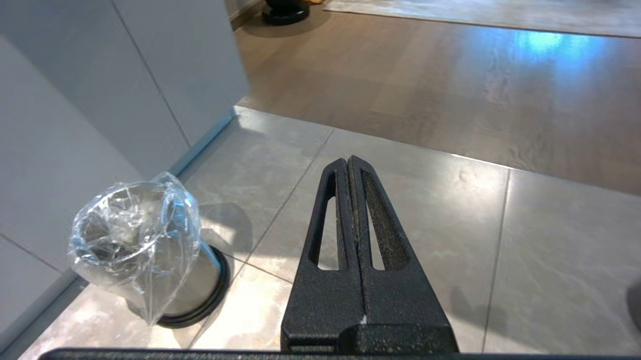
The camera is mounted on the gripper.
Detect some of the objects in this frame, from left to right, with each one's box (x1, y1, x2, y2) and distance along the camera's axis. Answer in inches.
- clear plastic bag: [68, 172, 200, 326], 25.3 in
- black round base: [157, 246, 230, 328], 30.6 in
- metal trash can: [157, 244, 230, 328], 29.4 in

